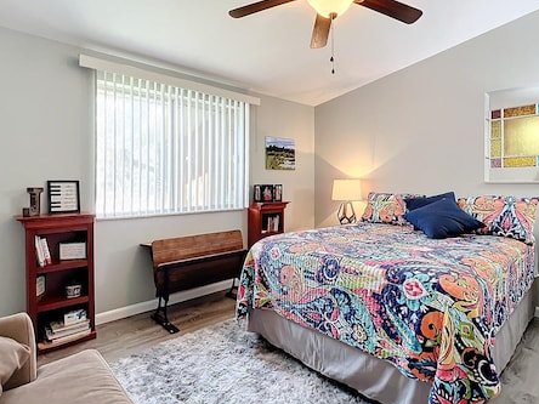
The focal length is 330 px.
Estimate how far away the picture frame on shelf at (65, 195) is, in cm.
269.3
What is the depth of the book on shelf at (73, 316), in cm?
258.6
